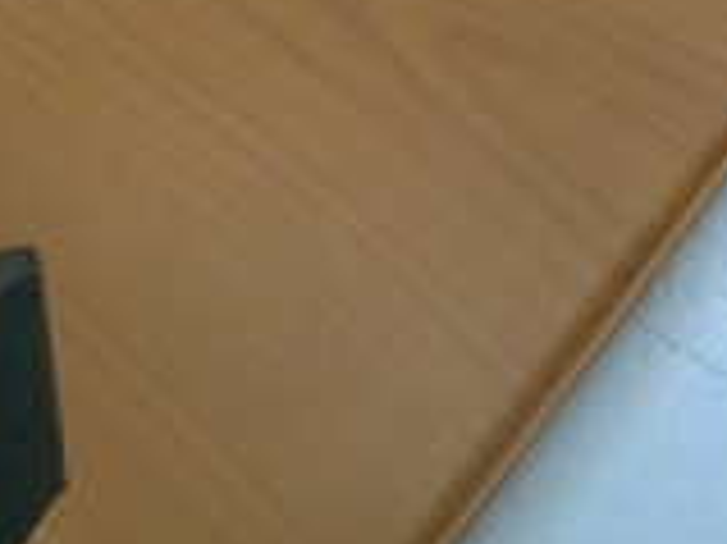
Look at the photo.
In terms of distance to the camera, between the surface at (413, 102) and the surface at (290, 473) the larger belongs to the surface at (413, 102).
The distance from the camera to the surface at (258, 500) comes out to 18 cm.
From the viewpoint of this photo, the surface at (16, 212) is 22 cm away.
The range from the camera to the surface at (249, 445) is 19 cm.
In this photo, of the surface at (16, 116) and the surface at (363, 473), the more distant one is the surface at (16, 116).
